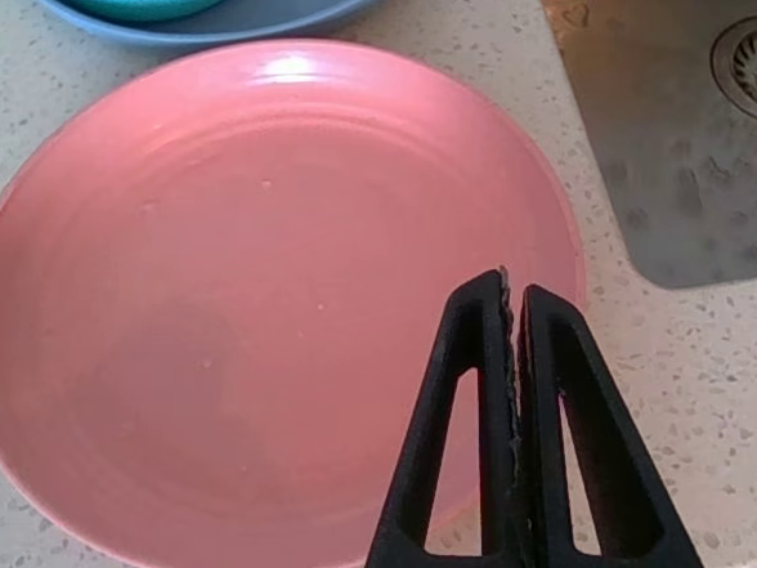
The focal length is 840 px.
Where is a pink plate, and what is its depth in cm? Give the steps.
Location: (241, 229)
Edges: (58, 523), (434, 70)
Size in pixels = sqrt((434 - 58)**2 + (523 - 70)**2) = 589 px
Actual size ~ 20.5 cm
Depth = focal length * actual size / size in pixels = 840 * 20.5 / 589 = 29.2 cm
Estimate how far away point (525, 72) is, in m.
0.36
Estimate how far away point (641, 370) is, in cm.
29.6
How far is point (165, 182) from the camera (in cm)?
31.8
